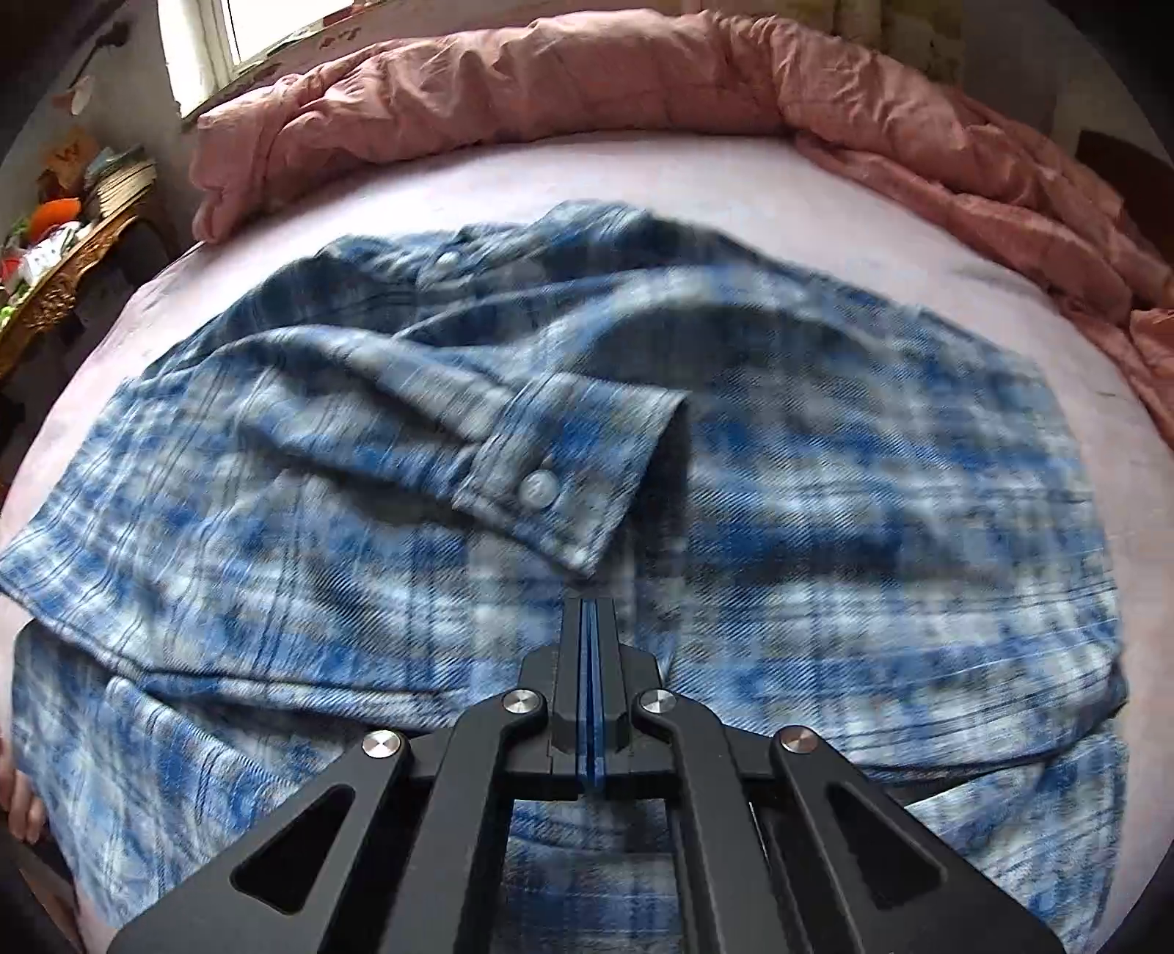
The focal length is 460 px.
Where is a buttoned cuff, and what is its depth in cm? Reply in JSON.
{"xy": [556, 475], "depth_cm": 13.5}
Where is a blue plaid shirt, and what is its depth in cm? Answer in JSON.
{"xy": [328, 521], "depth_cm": 13.6}
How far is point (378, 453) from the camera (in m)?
0.141
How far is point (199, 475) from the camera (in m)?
0.157
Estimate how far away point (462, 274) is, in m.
0.190
